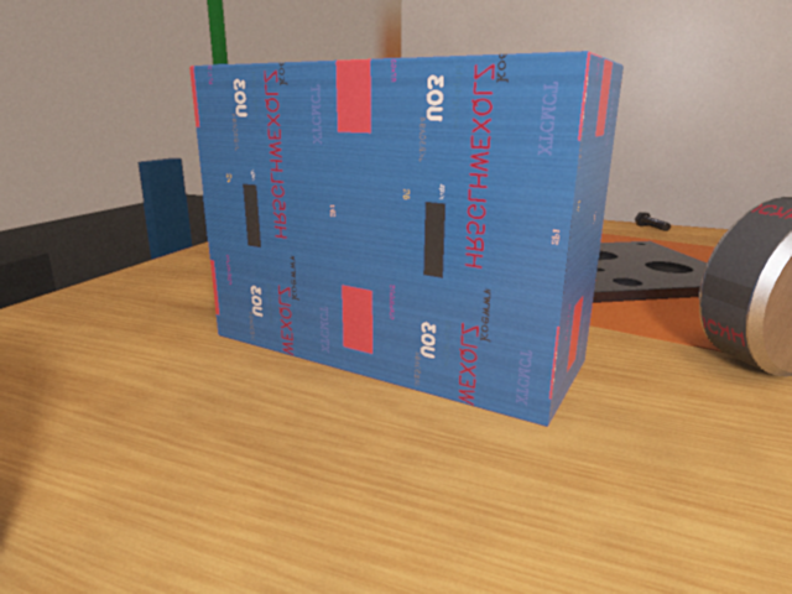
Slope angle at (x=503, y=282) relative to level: 90 degrees
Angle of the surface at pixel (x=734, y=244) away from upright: 33 degrees
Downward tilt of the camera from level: 19 degrees
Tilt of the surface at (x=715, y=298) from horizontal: 85 degrees
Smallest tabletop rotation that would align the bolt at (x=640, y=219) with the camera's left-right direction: 80 degrees
